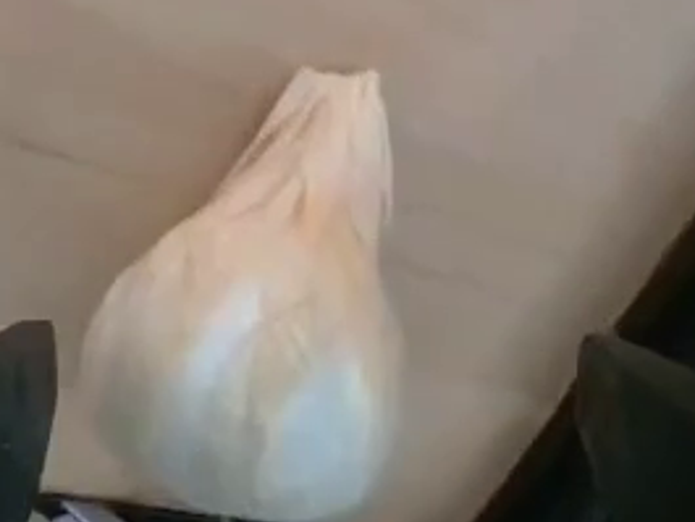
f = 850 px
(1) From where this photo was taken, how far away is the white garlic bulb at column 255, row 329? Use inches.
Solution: approximately 4.3 inches
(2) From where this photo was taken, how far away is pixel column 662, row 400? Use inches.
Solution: approximately 3.7 inches
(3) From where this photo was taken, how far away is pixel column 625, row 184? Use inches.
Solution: approximately 6.2 inches
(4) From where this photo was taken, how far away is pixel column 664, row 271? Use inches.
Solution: approximately 6.7 inches
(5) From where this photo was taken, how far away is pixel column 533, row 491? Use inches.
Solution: approximately 7.4 inches
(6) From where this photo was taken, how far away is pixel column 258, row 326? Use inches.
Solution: approximately 4.3 inches
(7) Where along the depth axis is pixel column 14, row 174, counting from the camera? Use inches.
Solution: approximately 4.8 inches
